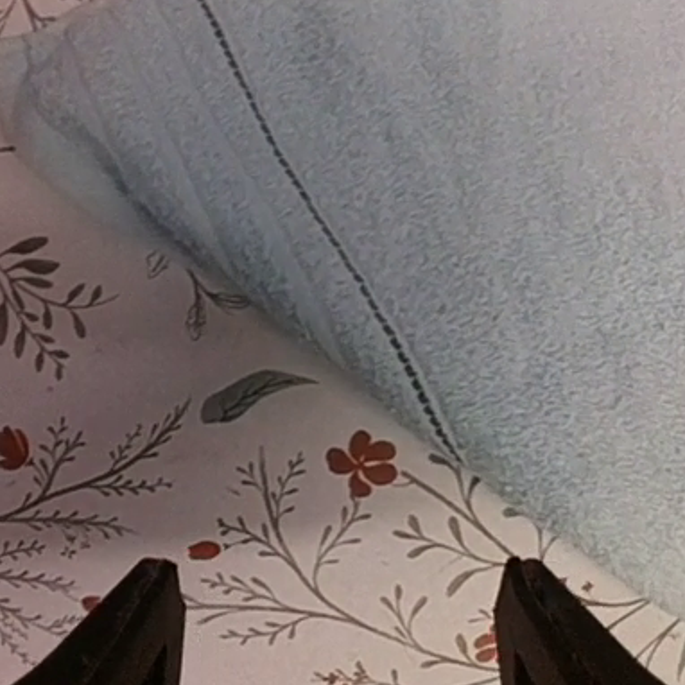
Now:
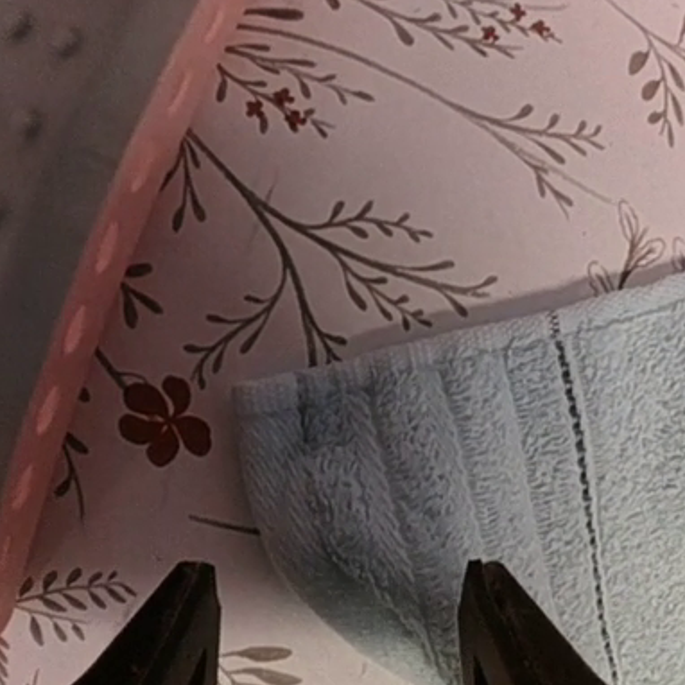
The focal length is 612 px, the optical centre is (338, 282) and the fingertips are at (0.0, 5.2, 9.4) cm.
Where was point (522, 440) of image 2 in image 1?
[173, 36]
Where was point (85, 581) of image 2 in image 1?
out of view
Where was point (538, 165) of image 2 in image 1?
out of view
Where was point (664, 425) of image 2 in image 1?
[298, 23]
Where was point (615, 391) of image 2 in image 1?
out of view
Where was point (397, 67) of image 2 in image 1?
out of view
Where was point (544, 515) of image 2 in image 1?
[198, 76]
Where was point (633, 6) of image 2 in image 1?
out of view
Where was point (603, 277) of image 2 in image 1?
out of view
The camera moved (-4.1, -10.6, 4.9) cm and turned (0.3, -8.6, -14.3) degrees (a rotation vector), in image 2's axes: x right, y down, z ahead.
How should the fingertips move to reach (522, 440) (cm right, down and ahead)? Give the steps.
Same point in image 1: (173, 36)
Lens distortion: too large to triangulate
Depth ≈ 11.9 cm
Right of the camera ≈ 3.8 cm
Down from the camera ≈ 3.2 cm
Offset = (right, down, depth) − fingertips = (3.8, 3.2, 11.9) − (0.0, 5.2, 9.4) = (3.8, -2.0, 2.5) cm
If I closed now, would that point be between the fingertips? no
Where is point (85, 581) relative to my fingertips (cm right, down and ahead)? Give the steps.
Same point in image 1: out of view, so can't triangulate
Depth ≈ 11.2 cm
Right of the camera ≈ -5.4 cm
Down from the camera ≈ 6.4 cm
Offset = (right, down, depth) − fingertips = (-5.4, 6.4, 11.2) − (0.0, 5.2, 9.4) = (-5.4, 1.2, 1.8) cm
If I closed now, would that point be between the fingertips? no
